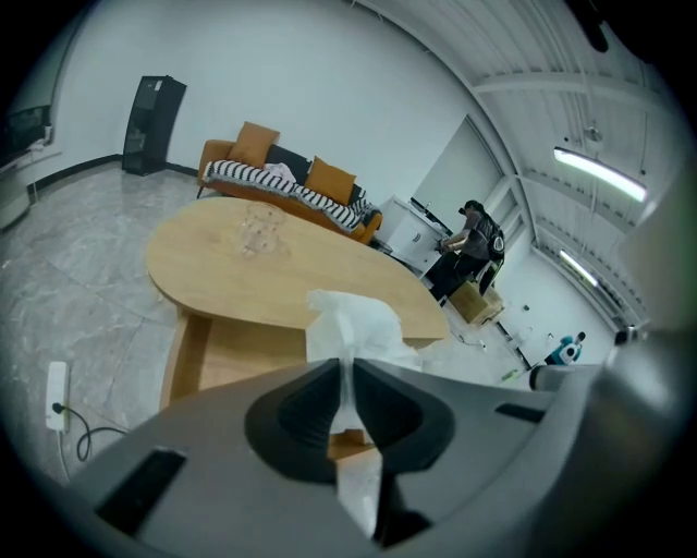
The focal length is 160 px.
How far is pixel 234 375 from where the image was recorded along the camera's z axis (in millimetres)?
242

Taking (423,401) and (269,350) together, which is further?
(269,350)

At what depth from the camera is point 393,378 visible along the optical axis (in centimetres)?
7.4

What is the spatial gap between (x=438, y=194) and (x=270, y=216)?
2.792 metres

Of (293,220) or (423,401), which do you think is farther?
(293,220)

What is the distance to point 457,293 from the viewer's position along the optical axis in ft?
8.288

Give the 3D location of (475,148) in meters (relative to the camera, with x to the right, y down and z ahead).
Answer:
(2.057, -2.084, 1.813)

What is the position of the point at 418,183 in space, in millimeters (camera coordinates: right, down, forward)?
(1003, -1327, 1998)

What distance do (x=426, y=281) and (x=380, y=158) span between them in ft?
6.651

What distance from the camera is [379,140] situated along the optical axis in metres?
1.577

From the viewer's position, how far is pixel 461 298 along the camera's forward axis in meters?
2.469

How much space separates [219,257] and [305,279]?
183mm

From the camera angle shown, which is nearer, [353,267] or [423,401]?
[423,401]

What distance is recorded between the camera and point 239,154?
45.33 inches

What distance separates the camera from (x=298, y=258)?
1.343 feet

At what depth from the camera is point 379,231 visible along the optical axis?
2.126 m

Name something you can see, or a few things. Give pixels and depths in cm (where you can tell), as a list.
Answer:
- white tissue (354, 323): 11.4 cm
- oval wooden table (272, 271): 32.3 cm
- orange sofa (216, 152): 94.6 cm
- open drawer (180, 360)
